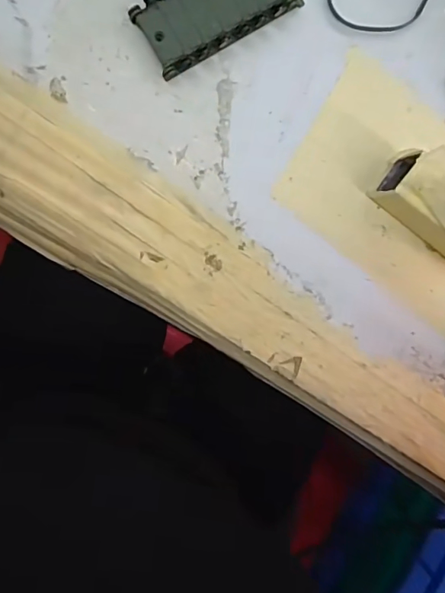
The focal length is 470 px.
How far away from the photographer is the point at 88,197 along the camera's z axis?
0.257m

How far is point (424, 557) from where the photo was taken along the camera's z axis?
1.682 ft

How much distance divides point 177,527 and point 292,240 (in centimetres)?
29.0

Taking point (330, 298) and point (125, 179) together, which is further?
point (330, 298)

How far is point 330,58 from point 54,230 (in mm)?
197

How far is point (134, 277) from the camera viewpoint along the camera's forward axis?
274 millimetres

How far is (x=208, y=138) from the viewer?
0.895 ft

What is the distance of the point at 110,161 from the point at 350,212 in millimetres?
151

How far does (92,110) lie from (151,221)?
7.3 cm

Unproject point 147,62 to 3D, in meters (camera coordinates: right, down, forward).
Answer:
(-0.044, -0.137, 0.258)

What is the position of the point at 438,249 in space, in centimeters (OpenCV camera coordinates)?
(13.8, -3.2, 30.8)

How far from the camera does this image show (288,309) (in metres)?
0.298

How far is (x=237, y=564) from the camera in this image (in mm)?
437

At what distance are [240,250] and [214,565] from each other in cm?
30.0

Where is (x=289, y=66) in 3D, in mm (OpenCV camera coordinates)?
(41, -141, 277)

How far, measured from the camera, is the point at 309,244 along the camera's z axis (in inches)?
11.62

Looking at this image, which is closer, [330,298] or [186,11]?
[186,11]

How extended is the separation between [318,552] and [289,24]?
61.7cm

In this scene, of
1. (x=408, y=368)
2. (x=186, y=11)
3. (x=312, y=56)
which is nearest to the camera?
(x=186, y=11)

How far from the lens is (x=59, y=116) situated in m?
0.251

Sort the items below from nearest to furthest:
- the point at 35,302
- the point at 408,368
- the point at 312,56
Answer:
the point at 312,56
the point at 408,368
the point at 35,302

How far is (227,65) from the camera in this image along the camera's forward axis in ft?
0.882

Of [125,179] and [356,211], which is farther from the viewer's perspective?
[356,211]
